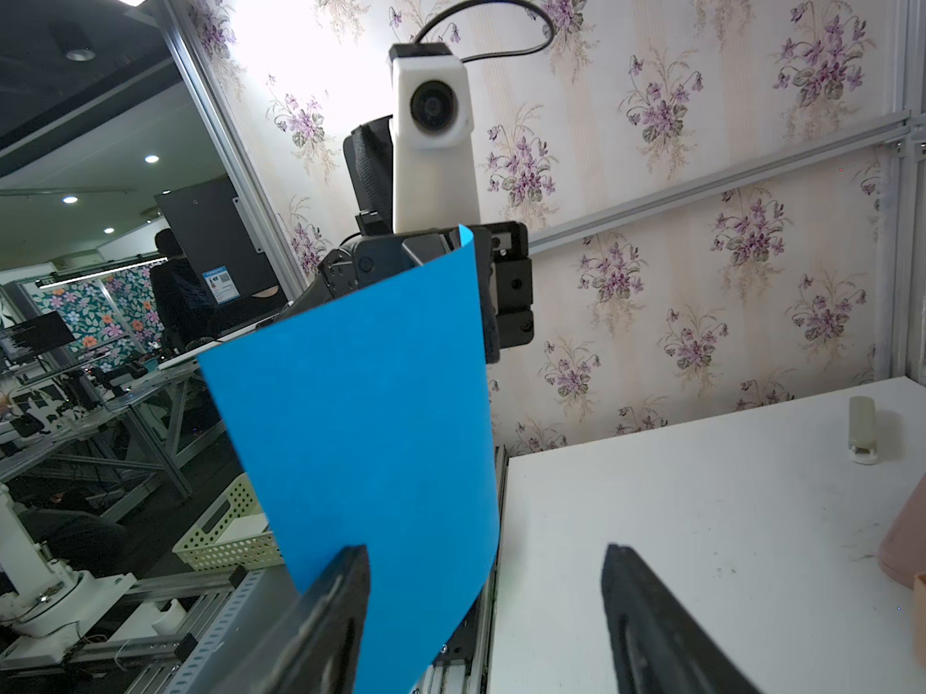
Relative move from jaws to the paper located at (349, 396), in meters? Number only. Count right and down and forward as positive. (-0.030, -0.039, 0.011)
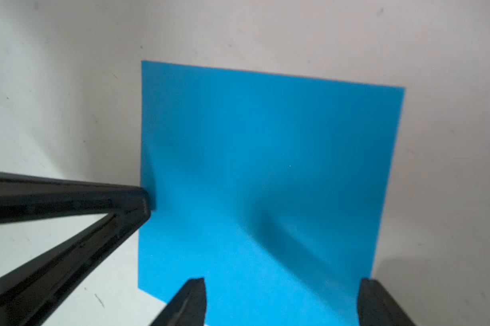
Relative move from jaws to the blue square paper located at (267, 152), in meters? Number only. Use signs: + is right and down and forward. (-0.005, -0.035, 0.035)
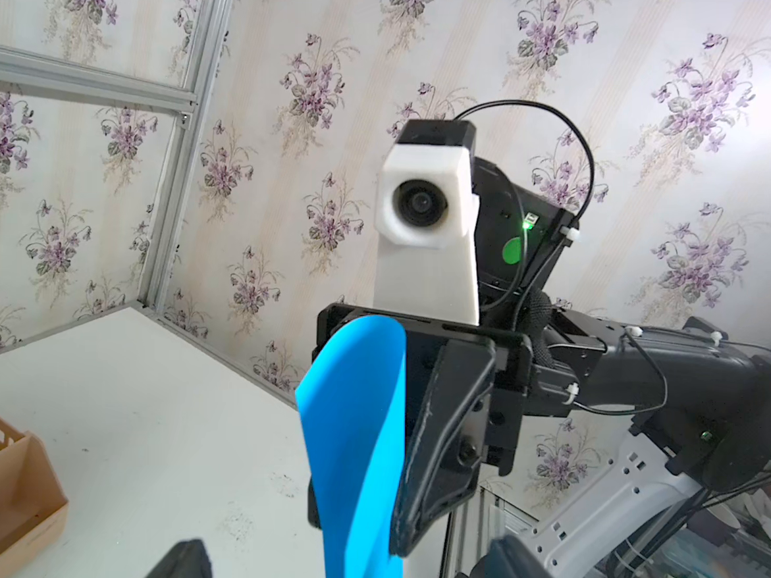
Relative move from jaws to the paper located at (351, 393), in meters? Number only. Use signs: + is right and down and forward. (0.000, -0.015, 0.034)
